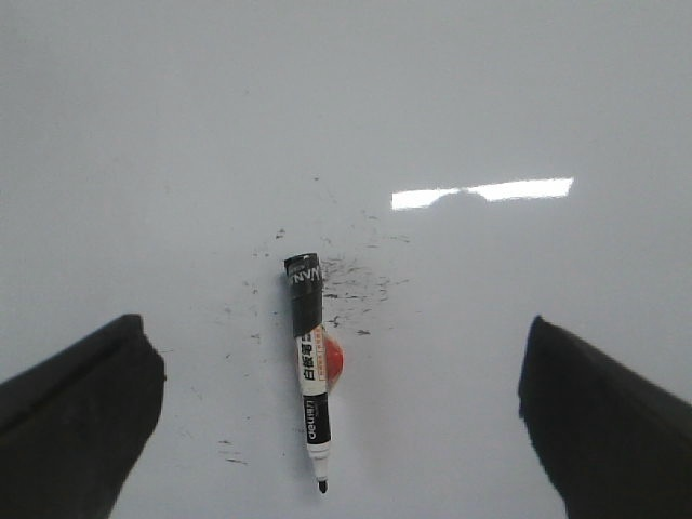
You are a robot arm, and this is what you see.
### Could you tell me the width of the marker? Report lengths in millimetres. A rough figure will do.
17 millimeters

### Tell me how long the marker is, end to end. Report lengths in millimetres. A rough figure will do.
125 millimeters

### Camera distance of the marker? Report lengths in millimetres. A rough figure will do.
311 millimeters

